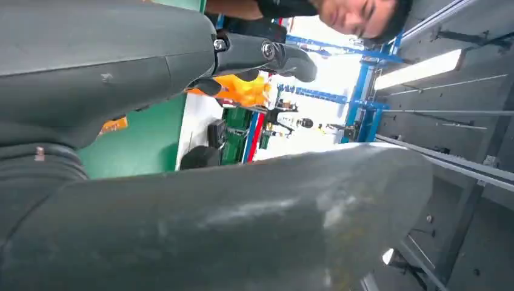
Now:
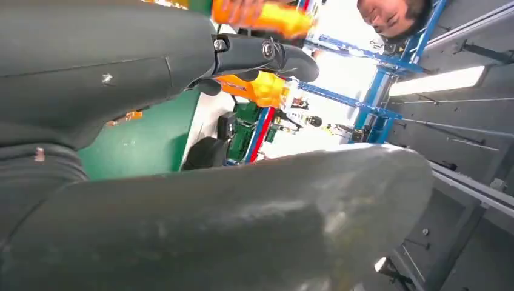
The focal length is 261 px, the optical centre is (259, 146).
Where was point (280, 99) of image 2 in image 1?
[263, 96]
